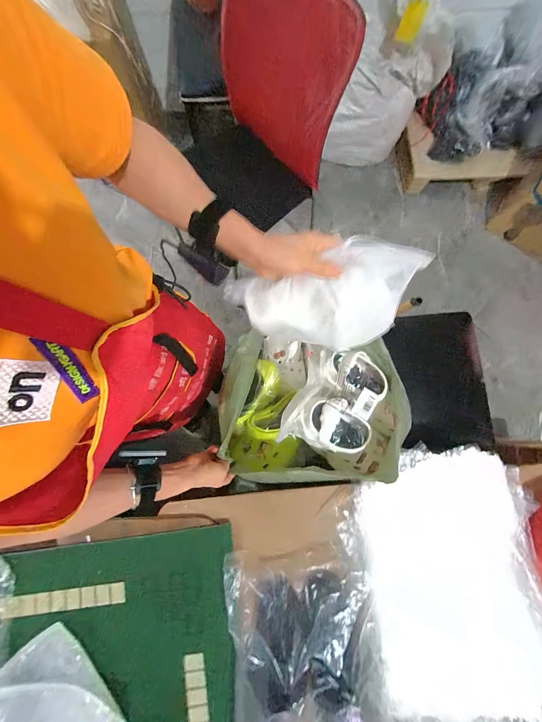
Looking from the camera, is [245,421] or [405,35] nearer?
[245,421]

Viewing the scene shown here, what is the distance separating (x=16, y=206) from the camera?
139 millimetres

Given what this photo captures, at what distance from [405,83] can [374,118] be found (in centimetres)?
15.3

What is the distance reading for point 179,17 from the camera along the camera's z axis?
106.9 centimetres

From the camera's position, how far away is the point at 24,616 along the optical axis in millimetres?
558

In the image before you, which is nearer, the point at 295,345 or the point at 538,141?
the point at 295,345

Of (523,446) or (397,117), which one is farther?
(397,117)

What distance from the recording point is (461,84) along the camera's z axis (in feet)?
3.921

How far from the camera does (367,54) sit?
1076 mm

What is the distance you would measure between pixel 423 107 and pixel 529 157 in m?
0.586

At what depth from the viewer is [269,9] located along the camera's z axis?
27.03 inches

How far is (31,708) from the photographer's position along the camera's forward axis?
52.0cm

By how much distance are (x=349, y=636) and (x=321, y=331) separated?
0.592 metres

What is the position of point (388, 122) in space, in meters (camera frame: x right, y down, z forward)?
(0.559, -1.136, 1.247)

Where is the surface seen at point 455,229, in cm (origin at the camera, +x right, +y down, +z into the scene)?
(104.5, -74.9, 148.7)

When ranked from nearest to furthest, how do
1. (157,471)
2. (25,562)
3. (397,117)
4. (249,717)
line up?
(157,471), (249,717), (25,562), (397,117)

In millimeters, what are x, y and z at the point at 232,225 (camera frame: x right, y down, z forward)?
(-45, -156, 303)

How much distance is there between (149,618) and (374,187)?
2.021m

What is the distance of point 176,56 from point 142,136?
4.849 ft

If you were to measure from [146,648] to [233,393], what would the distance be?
1.797 feet

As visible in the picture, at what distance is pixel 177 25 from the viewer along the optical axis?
1.090 metres

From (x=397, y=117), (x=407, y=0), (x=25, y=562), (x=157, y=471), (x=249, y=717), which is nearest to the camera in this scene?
(x=157, y=471)

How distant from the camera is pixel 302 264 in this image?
0.336m
